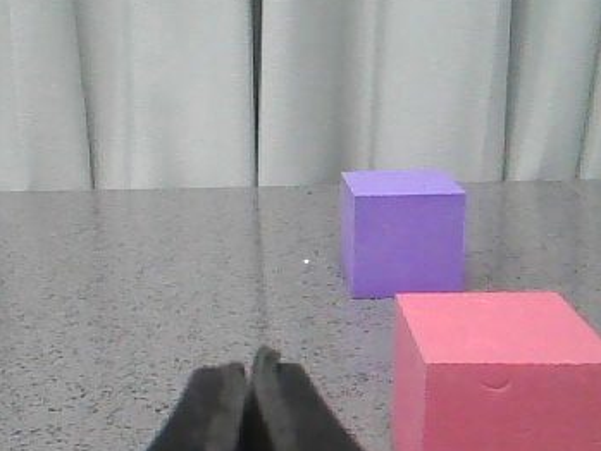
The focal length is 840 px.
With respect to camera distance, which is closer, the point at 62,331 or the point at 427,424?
the point at 427,424

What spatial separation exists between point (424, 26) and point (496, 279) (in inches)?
10.72

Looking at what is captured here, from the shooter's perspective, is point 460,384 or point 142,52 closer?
point 460,384

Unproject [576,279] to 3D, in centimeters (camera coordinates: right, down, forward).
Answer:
(16.1, 3.2, 51.0)

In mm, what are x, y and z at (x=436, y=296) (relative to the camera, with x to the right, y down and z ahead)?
(51, 27, 320)

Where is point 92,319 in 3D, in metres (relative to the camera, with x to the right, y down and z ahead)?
(-0.113, 0.051, 0.452)

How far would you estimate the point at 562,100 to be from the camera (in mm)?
724

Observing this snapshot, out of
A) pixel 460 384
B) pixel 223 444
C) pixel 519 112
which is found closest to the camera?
pixel 223 444

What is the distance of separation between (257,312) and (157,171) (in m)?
0.300

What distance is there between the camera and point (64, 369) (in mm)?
395

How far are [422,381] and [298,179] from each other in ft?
1.554

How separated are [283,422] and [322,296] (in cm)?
38.4

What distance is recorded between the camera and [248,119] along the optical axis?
28.06 inches

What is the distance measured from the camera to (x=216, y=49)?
69.6cm

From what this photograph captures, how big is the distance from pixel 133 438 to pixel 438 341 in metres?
0.133

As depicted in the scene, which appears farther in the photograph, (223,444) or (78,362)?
(78,362)

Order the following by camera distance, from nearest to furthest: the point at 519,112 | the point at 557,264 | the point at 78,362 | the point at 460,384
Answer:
the point at 460,384 → the point at 78,362 → the point at 557,264 → the point at 519,112

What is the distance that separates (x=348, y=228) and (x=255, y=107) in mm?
259

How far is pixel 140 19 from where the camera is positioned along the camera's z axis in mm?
688

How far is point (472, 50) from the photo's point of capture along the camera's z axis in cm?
70.2

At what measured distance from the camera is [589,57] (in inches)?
28.27

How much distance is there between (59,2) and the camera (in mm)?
673

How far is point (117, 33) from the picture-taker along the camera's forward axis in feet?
2.290
